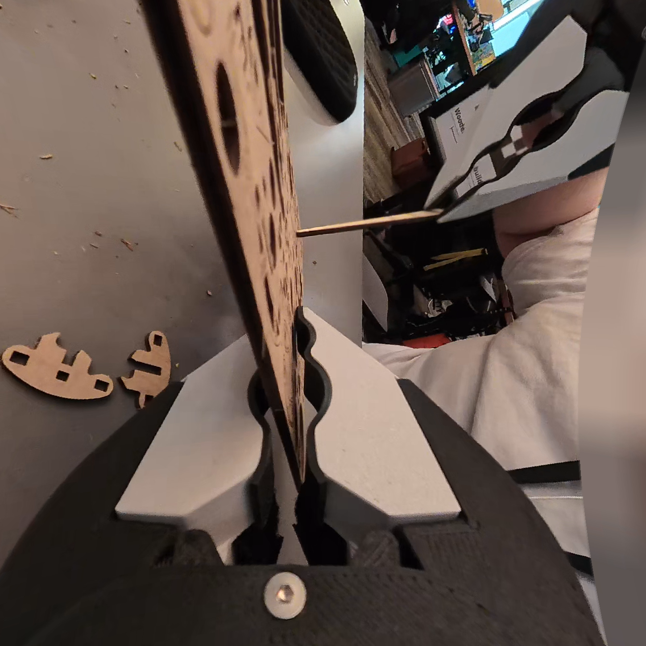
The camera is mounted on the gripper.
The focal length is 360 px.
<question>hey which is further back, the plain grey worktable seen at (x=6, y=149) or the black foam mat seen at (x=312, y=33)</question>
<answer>The black foam mat</answer>
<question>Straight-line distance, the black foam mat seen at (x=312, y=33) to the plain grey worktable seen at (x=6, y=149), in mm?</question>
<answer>Roughly 294 mm</answer>
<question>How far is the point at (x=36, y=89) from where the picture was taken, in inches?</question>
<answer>Roughly 4.9 in</answer>
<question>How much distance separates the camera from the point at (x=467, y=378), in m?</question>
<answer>Roughly 0.352 m</answer>
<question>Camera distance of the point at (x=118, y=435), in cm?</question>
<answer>Roughly 7.5 cm</answer>
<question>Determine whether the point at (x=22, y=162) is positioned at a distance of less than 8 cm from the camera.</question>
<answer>No</answer>
